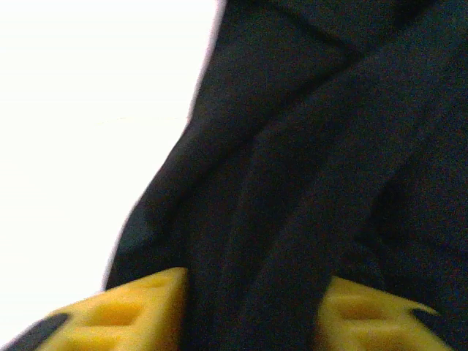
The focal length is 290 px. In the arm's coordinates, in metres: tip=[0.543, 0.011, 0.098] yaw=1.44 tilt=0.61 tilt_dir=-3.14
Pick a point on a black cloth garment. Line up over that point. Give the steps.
Black cloth garment: at (307, 146)
Where the gripper would land: (251, 256)
Offset right in the picture ≈ 0.021 m
Offset up in the picture ≈ 0.039 m
Picture right, in the arm's axes = (cos(yaw), sin(yaw)) = (cos(1.44), sin(1.44)) = (0.130, 0.991)
Picture up, in the arm's axes = (-sin(yaw), cos(yaw)) = (-0.991, 0.130)
Move = offset right × picture right + offset up × picture up = 0.021 × (0.130, 0.991) + 0.039 × (-0.991, 0.130) = (-0.036, 0.026) m
Goal = tip + move = (0.543, 0.011) + (-0.036, 0.026) = (0.507, 0.037) m
Distance to move = √((-0.036)² + 0.026²) = 0.044 m
Already lined up (within 0.02 m)? 0.044 ≥ 0.02, so no
